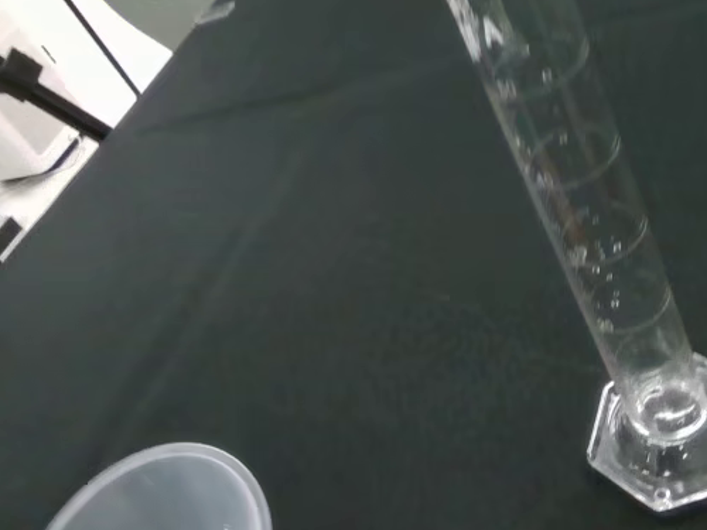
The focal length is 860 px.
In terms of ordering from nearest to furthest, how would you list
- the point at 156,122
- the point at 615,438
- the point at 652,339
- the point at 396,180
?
the point at 652,339
the point at 615,438
the point at 396,180
the point at 156,122

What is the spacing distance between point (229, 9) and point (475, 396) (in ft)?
1.925

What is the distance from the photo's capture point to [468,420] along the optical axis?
1.140ft

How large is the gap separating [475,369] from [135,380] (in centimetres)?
20.6

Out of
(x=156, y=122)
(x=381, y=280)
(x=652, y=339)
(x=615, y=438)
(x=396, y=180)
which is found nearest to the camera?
(x=652, y=339)

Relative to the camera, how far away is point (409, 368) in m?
0.384

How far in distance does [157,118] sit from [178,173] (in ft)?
0.375

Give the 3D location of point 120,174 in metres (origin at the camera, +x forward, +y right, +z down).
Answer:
(0.681, -0.182, -0.071)

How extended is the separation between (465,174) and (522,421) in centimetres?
17.2

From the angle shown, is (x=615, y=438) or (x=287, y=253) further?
(x=287, y=253)

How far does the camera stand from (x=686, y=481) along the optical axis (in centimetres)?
28.1

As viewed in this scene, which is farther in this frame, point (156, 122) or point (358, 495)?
point (156, 122)

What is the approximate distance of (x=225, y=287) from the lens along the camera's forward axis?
1.634ft

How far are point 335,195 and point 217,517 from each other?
32.4cm

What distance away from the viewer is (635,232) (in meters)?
0.233

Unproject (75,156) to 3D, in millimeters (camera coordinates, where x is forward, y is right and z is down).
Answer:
(3177, -1009, -396)

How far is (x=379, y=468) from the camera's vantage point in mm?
352

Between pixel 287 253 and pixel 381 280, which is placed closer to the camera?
pixel 381 280

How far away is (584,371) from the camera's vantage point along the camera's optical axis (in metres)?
0.338

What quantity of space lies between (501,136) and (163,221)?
0.245 m

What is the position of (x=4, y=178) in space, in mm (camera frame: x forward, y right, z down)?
(3243, -1288, -319)

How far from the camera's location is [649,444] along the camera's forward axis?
0.293 m

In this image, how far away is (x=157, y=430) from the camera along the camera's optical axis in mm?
437
